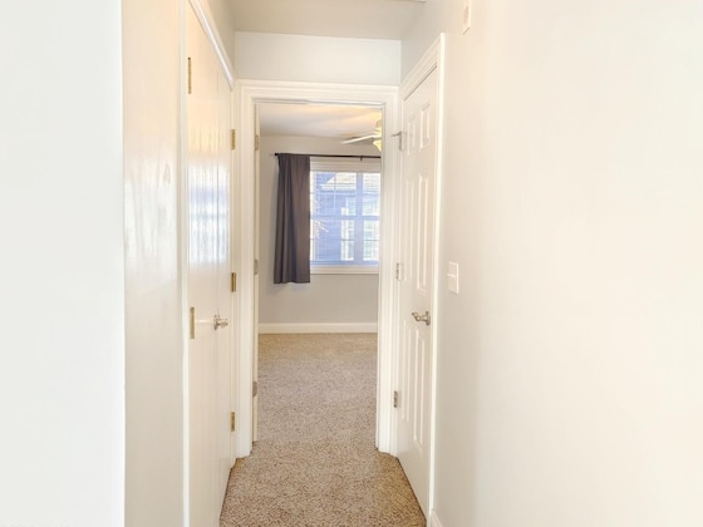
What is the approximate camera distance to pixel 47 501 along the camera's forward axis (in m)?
0.81

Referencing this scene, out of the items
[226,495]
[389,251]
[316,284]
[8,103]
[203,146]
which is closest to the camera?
[8,103]

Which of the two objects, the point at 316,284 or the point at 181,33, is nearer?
the point at 181,33

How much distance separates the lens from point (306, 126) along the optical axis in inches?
184

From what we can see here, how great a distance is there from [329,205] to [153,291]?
457cm

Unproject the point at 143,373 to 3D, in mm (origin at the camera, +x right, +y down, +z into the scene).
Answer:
(-439, 232, 956)

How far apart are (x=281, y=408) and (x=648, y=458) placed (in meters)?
2.80

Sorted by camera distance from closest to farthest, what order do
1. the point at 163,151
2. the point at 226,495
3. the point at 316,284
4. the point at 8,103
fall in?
the point at 8,103 < the point at 163,151 < the point at 226,495 < the point at 316,284

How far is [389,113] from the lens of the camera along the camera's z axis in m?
2.61

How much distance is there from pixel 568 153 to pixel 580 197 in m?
0.12

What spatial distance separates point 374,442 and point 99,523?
221 cm

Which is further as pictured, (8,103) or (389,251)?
(389,251)

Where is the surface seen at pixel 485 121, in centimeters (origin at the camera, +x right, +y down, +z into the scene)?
(43, -46, 149)

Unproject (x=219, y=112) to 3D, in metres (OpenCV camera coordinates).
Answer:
(-0.58, -0.67, 1.98)

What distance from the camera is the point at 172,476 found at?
48.9 inches

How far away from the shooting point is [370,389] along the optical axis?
377 centimetres

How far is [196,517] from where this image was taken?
155 centimetres

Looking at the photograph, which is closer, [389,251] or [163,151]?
[163,151]

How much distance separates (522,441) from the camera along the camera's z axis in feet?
4.09

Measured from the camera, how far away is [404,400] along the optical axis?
2529mm

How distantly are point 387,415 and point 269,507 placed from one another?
34.6 inches

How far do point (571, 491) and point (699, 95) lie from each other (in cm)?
84

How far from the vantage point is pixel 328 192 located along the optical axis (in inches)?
216
